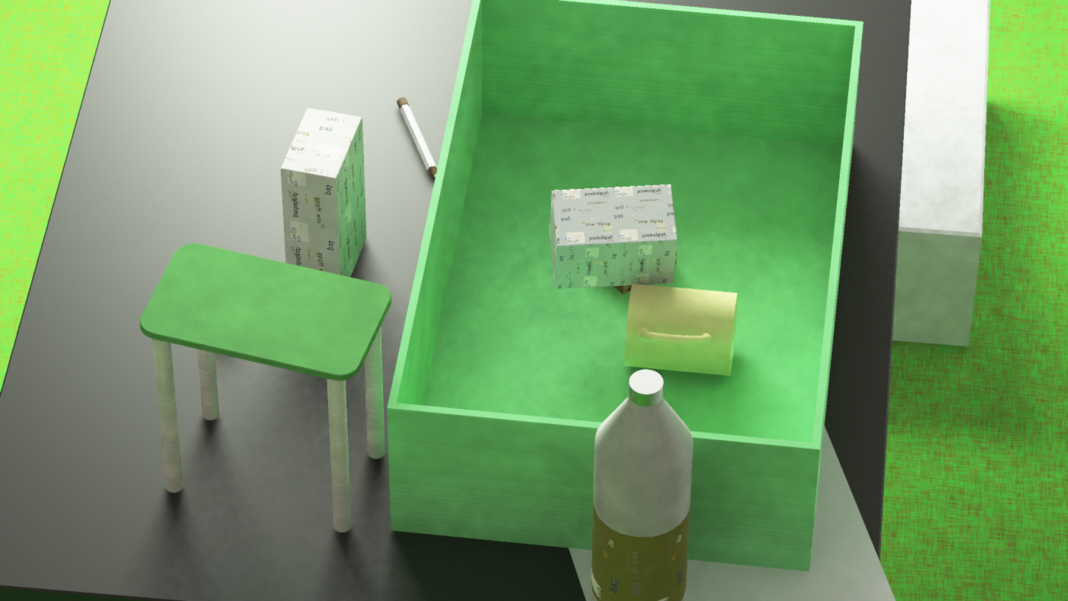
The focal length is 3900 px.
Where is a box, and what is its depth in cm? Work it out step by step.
Position in the image: (612, 236)
Opposite edges: (550, 240), (676, 233)
Span in the image = sqrt((676 - 550)**2 + (240 - 233)**2) = 126 px
True span ~ 12.3 cm
Depth = focal length * true span / span in the image = 3900 * 12.3 / 126 = 380.7 cm
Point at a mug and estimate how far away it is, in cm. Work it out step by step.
Position in the image: (680, 329)
Opposite edges: (626, 324), (734, 334)
Span in the image = sqrt((734 - 626)**2 + (334 - 324)**2) = 108 px
True span ~ 10.6 cm
Depth = focal length * true span / span in the image = 3900 * 10.6 / 108 = 382.8 cm
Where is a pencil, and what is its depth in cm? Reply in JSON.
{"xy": [417, 136], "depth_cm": 409.6}
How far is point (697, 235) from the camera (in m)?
4.003
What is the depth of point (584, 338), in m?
3.897
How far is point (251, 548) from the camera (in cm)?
370.2
